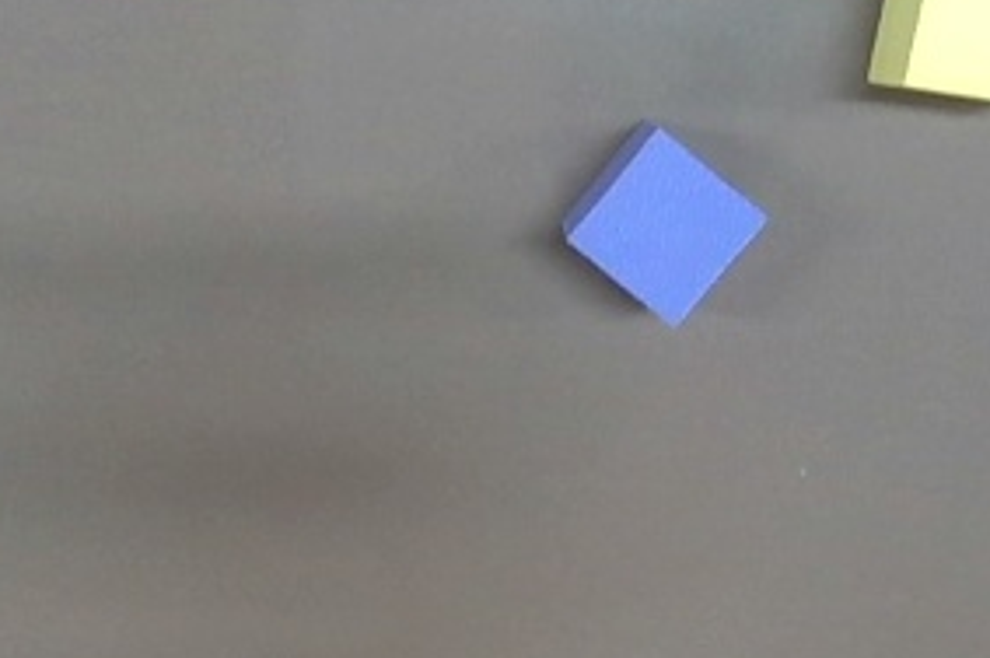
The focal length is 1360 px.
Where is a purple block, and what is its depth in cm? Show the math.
Location: (662, 225)
Opposite edges: (602, 174), (720, 272)
Size in the image = sqrt((720 - 602)^2 + (272 - 174)^2) = 153 px
True size ≈ 6.4 cm
Distance from the camera = focal length * true size / size in the image = 1360 * 6.4 / 153 = 56.9 cm
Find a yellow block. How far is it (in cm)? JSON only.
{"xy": [981, 5], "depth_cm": 53.1}
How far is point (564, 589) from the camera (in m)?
0.66
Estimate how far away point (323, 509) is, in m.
0.66
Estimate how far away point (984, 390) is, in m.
0.63
